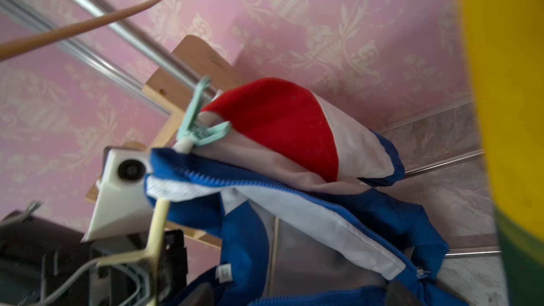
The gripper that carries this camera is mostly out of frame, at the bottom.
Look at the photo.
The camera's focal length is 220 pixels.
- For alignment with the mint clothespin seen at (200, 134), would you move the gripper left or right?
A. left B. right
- A. left
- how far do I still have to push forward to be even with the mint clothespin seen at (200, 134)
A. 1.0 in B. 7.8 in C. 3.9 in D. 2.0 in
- C. 3.9 in
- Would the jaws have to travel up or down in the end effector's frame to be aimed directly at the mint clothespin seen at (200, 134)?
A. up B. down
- A. up
